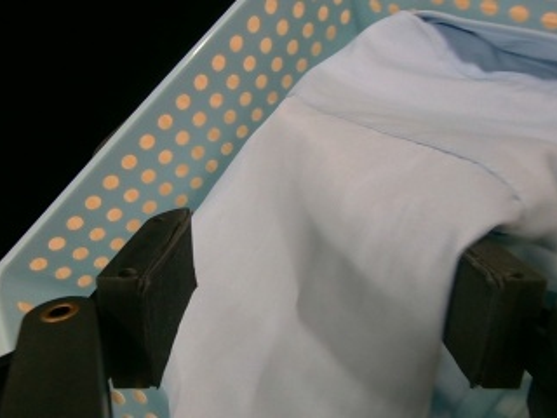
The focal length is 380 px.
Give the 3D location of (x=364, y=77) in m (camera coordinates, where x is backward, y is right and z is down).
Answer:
(-0.208, 0.047, -0.072)

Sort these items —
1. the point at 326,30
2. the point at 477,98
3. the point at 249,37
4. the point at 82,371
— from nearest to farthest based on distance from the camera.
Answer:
the point at 82,371 → the point at 477,98 → the point at 249,37 → the point at 326,30

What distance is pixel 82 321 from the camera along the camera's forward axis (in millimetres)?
66

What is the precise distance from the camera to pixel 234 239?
21.4 cm

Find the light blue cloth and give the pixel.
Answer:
(385, 227)

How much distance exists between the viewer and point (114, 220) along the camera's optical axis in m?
0.220

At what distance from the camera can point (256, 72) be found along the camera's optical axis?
232 millimetres

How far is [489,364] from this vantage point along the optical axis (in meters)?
0.076

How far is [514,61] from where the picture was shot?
0.190 m

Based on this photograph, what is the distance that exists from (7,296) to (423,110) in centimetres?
23.3

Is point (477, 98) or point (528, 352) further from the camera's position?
point (477, 98)

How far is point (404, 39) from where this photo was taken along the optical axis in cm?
20.4

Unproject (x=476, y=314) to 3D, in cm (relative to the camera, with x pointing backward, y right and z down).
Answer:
(-7.9, 4.1, 2.2)

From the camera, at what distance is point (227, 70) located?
219 mm

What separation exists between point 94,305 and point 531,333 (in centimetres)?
8.3

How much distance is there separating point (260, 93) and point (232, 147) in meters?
0.039

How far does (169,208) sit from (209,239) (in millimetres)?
41

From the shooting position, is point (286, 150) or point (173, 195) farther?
point (173, 195)
